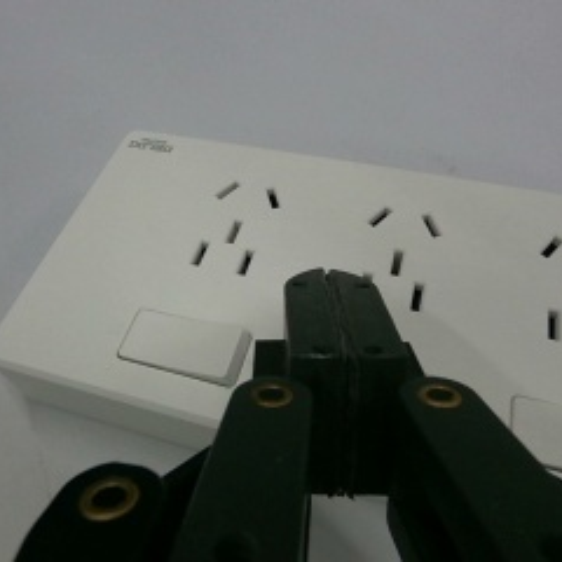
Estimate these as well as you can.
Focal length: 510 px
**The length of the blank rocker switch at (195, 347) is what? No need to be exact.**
3 centimetres.

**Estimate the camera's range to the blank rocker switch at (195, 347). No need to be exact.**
12 centimetres.

